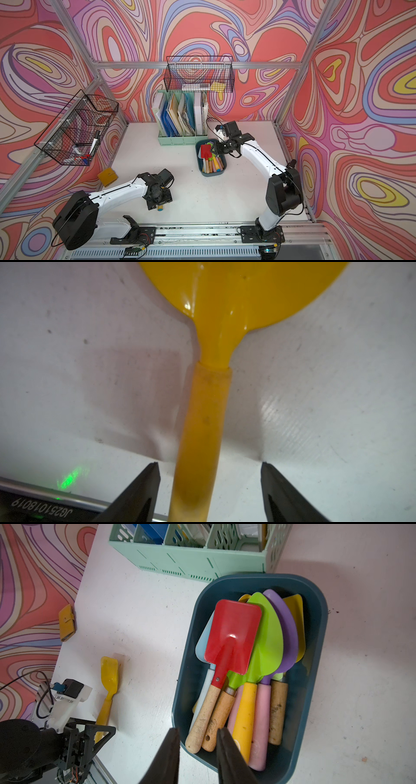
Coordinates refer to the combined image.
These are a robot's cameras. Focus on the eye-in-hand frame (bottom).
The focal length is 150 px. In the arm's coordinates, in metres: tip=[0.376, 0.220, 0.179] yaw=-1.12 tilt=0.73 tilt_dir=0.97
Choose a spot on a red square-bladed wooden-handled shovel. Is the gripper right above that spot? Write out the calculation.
Red square-bladed wooden-handled shovel: at (232, 636)
Where the gripper would land: (238, 704)
Offset right in the picture ≈ -0.002 m
Offset up in the picture ≈ 0.091 m
Picture right, in the arm's axes = (cos(yaw), sin(yaw)) = (cos(-1.12), sin(-1.12)) = (0.436, -0.900)
Picture up, in the arm's axes = (-sin(yaw), cos(yaw)) = (0.900, 0.436)
Move = offset right * picture right + offset up * picture up = -0.002 * (0.436, -0.900) + 0.091 * (0.900, 0.436) = (0.081, 0.041) m
Goal = tip + move = (0.376, 0.220) + (0.081, 0.041) = (0.457, 0.261) m
Length of the move = sqrt(0.081^2 + 0.041^2) = 0.091 m
Lined up (within 0.02 m)? 0.091 >= 0.02, so no
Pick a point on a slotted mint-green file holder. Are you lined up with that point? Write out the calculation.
Slotted mint-green file holder: at (191, 562)
Where the gripper would land: (238, 704)
Offset right in the picture ≈ -0.066 m
Offset up in the picture ≈ 0.215 m
Picture right, in the arm's axes = (cos(yaw), sin(yaw)) = (cos(-1.12), sin(-1.12)) = (0.436, -0.900)
Picture up, in the arm's axes = (-sin(yaw), cos(yaw)) = (0.900, 0.436)
Move = offset right * picture right + offset up * picture up = -0.066 * (0.436, -0.900) + 0.215 * (0.900, 0.436) = (0.165, 0.153) m
Goal = tip + move = (0.376, 0.220) + (0.165, 0.153) = (0.541, 0.373) m
Length of the move = sqrt(0.165^2 + 0.153^2) = 0.225 m
Lined up (within 0.02 m)? 0.225 >= 0.02, so no
